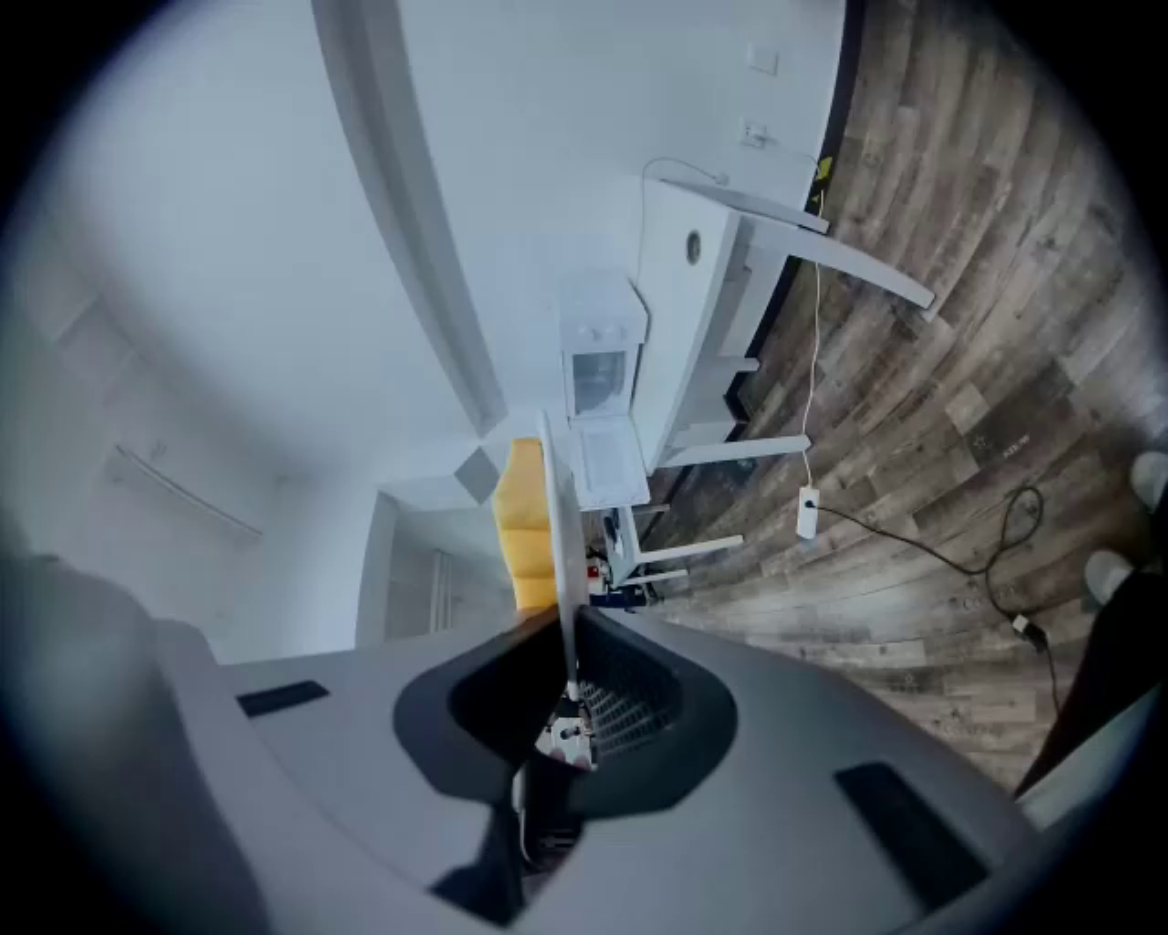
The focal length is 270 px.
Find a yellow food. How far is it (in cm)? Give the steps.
Pixel: (526, 521)
Edges: (497, 529), (550, 523)
Size in the image = √((550 - 497)² + (529 - 523)²) = 53 px
Real size ≈ 2.1 cm
Depth = focal length · real size / size in the image = 270 · 2.1 / 53 = 10.7 cm
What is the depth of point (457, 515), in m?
2.279
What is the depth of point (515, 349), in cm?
112.5
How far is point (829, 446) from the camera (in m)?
0.896
